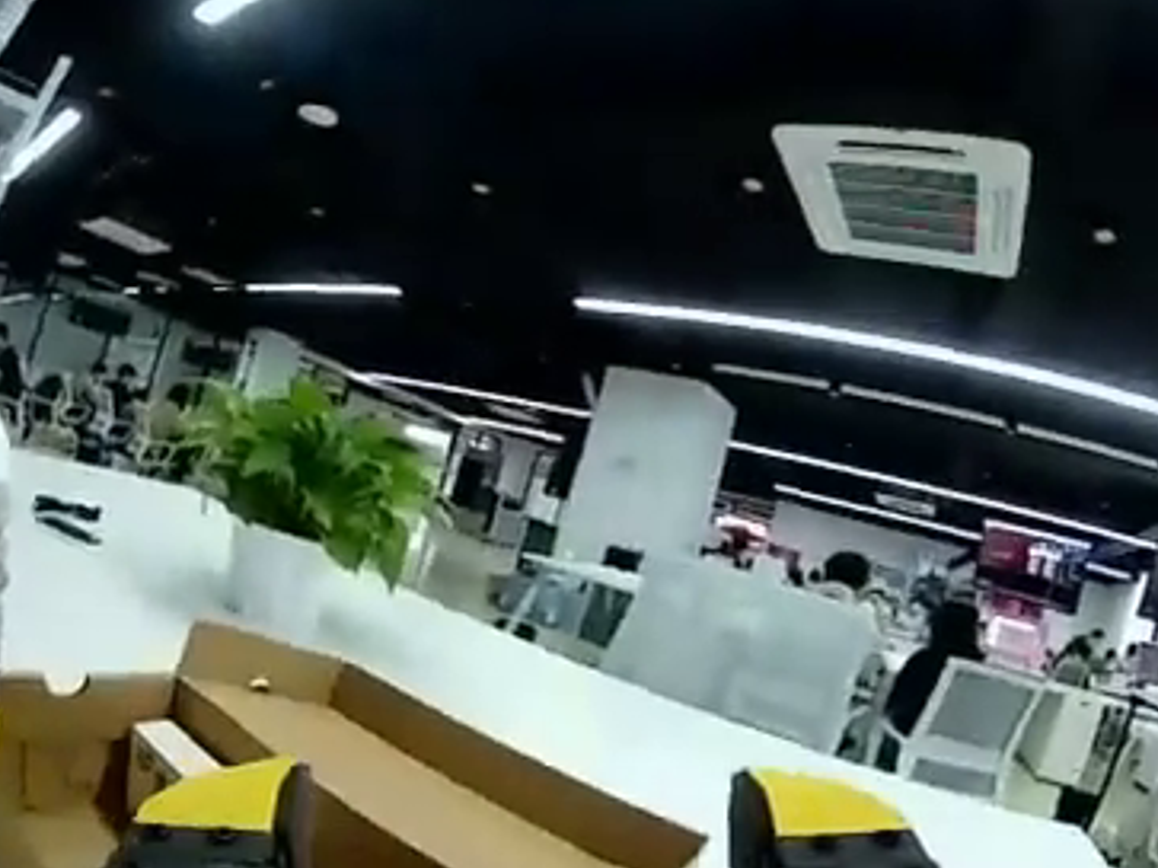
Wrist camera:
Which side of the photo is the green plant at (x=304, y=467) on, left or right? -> left
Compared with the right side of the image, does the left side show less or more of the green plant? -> more
